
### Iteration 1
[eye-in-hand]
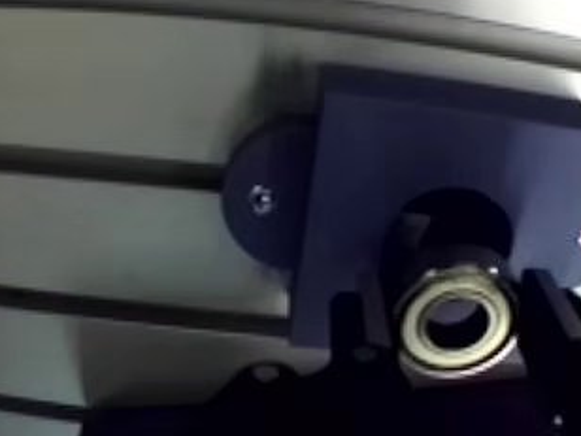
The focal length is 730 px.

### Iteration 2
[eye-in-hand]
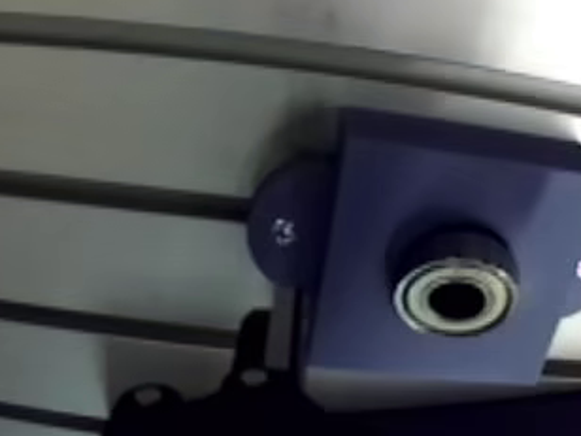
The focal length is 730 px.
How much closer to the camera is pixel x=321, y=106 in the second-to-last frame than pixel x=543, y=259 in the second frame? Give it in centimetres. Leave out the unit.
3.0
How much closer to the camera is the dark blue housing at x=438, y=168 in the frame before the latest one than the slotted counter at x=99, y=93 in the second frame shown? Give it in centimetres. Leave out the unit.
2.8
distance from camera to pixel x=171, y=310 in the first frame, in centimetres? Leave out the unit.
23.3
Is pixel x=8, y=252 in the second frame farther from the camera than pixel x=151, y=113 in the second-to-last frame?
yes
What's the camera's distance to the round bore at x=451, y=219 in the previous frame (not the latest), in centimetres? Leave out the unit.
17.4
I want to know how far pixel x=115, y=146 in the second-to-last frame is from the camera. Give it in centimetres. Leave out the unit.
19.9
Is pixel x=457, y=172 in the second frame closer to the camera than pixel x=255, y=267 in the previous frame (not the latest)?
yes
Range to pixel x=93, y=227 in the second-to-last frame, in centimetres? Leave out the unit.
21.2
